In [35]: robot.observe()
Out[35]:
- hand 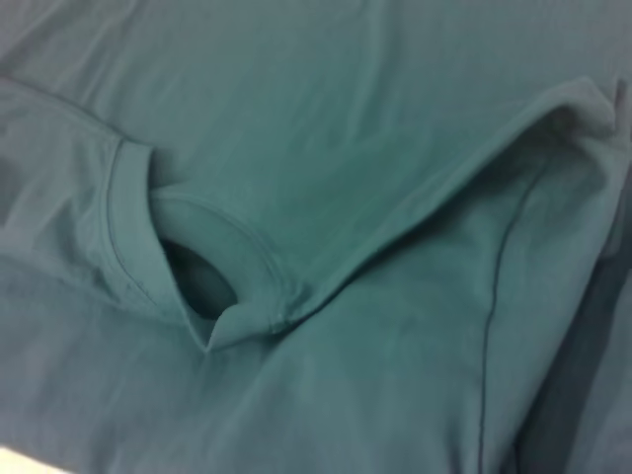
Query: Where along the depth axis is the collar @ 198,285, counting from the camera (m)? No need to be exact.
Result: I'd estimate 0.29 m.
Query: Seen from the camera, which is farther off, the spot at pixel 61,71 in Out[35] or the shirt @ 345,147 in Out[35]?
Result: The spot at pixel 61,71 in Out[35], it's more distant.
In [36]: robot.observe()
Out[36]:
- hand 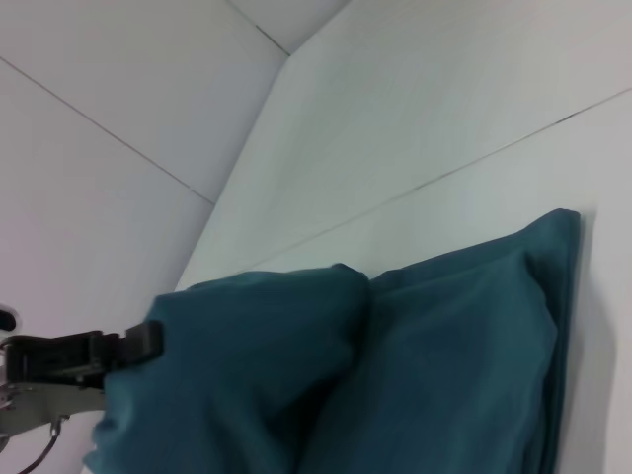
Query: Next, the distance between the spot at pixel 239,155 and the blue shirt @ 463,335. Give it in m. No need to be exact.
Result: It comes to 0.81 m.
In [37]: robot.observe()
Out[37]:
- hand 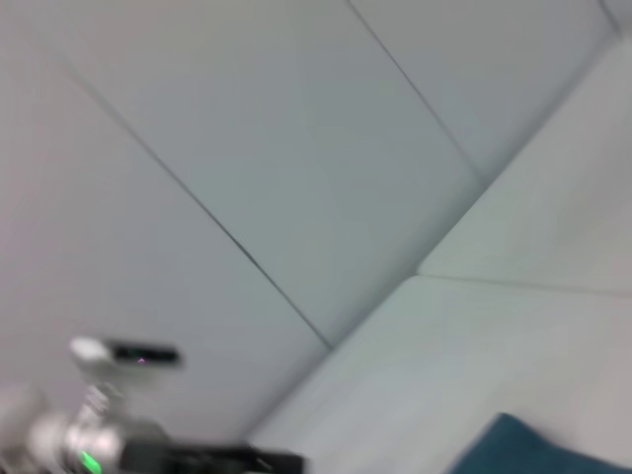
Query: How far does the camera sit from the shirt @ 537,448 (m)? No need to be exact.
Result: It's about 0.50 m away.
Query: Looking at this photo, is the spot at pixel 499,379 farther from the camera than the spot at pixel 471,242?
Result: No.
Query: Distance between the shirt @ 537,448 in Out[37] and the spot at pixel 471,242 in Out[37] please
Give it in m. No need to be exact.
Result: My estimate is 0.42 m.
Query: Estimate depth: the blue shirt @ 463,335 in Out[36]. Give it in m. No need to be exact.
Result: Roughly 0.38 m.
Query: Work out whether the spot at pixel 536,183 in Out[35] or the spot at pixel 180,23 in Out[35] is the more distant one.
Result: the spot at pixel 180,23 in Out[35]
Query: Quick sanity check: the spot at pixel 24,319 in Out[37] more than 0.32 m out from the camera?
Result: Yes.
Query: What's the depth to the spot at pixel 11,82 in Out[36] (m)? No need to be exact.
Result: 0.89 m.
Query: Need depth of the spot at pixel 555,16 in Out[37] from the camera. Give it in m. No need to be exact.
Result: 1.02 m, roughly.
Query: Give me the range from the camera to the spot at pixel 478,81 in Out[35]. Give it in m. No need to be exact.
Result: Somewhere near 0.29 m.
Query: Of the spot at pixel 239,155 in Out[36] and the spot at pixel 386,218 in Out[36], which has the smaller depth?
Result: The spot at pixel 386,218 in Out[36] is closest.
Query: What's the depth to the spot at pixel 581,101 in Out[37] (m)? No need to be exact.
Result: Looks like 0.97 m.
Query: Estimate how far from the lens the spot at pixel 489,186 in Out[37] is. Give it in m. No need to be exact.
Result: The depth is 1.01 m.
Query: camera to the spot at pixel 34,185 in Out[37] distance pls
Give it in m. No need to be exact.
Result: Looks like 0.78 m.
